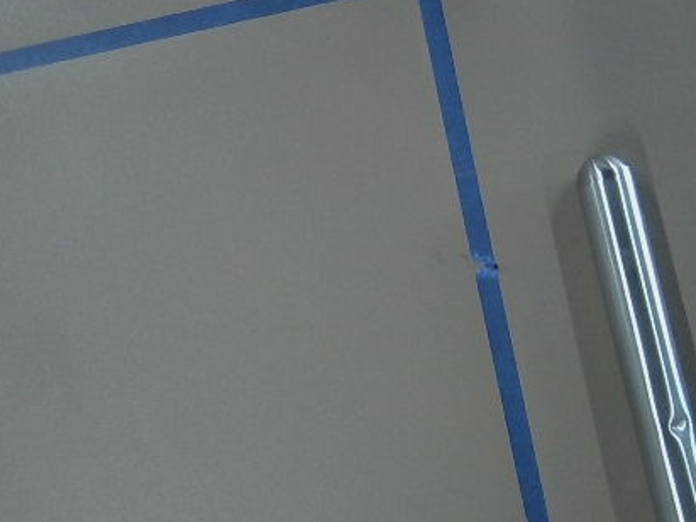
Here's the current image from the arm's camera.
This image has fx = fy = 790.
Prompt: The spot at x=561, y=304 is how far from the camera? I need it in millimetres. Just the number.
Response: 347

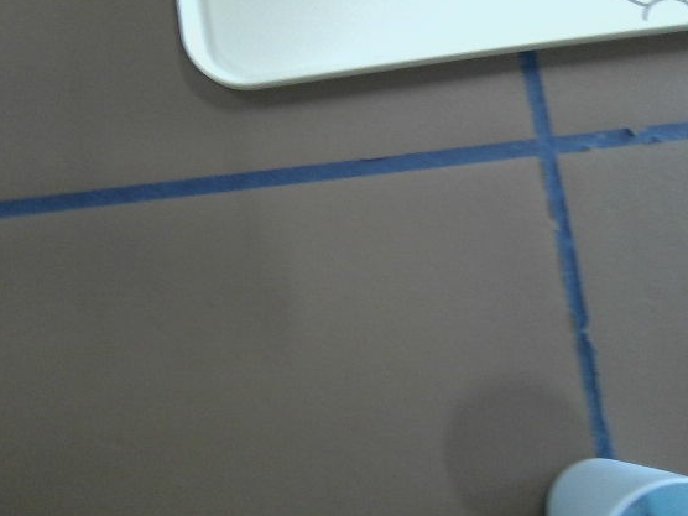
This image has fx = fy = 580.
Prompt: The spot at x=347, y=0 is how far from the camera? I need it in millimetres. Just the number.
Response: 337

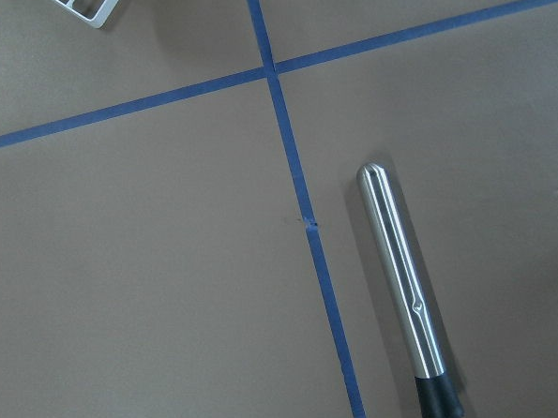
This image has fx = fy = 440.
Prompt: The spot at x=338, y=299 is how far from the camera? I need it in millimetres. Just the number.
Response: 363

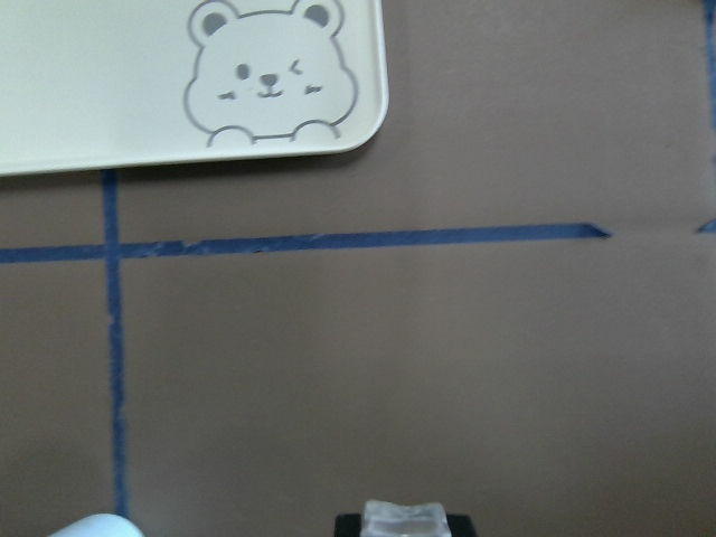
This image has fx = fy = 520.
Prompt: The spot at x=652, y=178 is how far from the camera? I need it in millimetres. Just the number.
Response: 330

